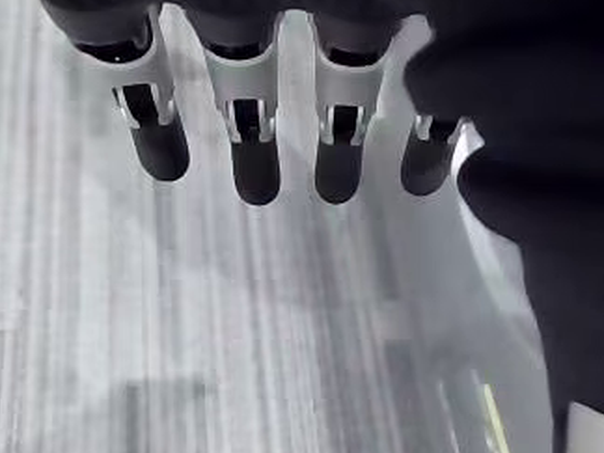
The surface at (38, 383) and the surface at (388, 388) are 14.2 in apart.
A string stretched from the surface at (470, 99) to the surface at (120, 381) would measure 23.5 in.
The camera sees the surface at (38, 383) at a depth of 23.7 in.
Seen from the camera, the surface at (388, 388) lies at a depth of 22.8 in.
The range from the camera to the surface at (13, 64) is 31.3 in.
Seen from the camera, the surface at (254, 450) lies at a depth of 22.0 in.
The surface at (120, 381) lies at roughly 23.5 in from the camera.
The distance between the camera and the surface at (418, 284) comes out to 24.8 in.
